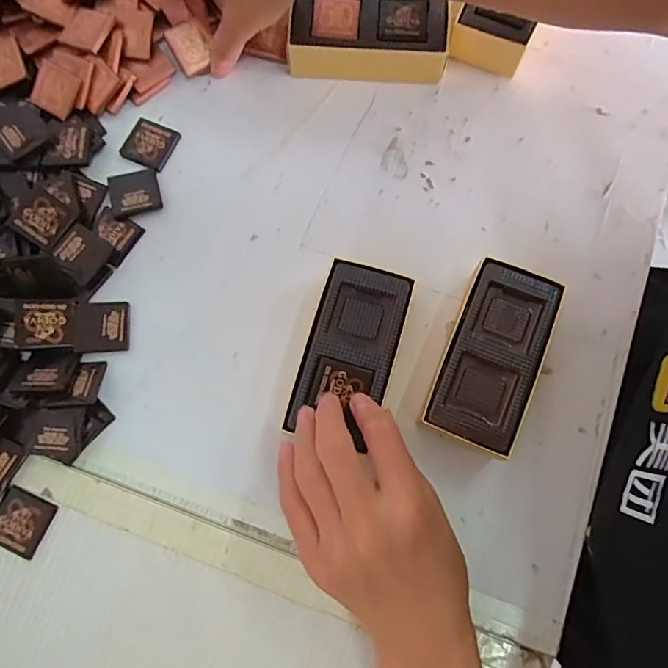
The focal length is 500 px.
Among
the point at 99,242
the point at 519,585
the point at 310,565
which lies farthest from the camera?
the point at 99,242

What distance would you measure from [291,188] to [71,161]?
15.7 centimetres

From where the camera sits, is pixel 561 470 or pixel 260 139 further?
pixel 260 139

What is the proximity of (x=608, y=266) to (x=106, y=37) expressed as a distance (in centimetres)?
39.8

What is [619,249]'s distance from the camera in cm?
34.6

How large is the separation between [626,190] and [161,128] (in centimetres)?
34.3

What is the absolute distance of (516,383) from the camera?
29.9cm

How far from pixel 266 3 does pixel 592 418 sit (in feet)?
1.101

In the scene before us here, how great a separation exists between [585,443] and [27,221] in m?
0.395

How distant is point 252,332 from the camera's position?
33.8cm

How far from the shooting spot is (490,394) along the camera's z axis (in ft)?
0.976

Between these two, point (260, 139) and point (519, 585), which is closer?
point (519, 585)

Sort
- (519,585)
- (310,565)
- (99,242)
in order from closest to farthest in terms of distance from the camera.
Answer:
(310,565) < (519,585) < (99,242)

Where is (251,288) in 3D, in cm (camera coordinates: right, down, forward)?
(-5.8, -3.2, 34.6)

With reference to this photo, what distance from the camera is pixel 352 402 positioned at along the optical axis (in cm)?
29.1

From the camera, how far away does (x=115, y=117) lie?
0.374 m

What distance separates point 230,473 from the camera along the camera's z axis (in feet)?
1.038

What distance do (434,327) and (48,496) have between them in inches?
10.70

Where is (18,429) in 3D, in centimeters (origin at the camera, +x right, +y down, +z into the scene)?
(-20.1, 6.1, 31.7)

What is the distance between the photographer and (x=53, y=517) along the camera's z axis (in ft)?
1.021

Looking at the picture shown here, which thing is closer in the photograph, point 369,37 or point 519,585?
point 519,585

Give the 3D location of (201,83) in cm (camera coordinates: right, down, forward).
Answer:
(-10.2, -19.2, 38.1)

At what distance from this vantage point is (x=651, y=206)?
0.353 m
